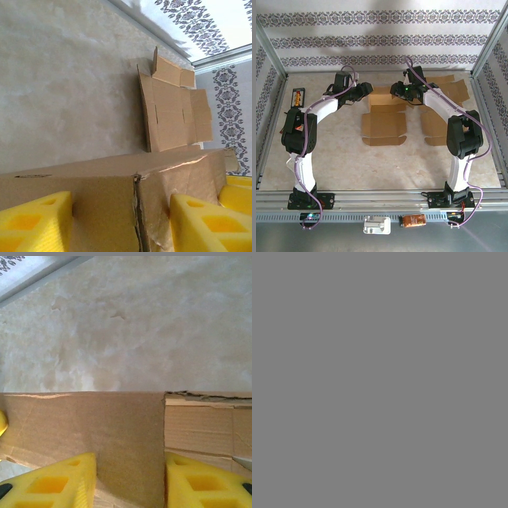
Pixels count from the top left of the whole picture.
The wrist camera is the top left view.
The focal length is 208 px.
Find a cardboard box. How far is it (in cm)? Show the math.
Pixel: (173, 113)
Edges: (170, 63), (181, 146)
Apparent size = sqrt((181 - 170)^2 + (146 - 63)^2) = 84 px
True size: about 19.0 cm
Depth = focal length * true size / apparent size = 208 * 19.0 / 84 = 47.0 cm
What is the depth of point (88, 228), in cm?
9.1
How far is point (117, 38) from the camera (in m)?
0.343
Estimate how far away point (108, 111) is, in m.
0.302
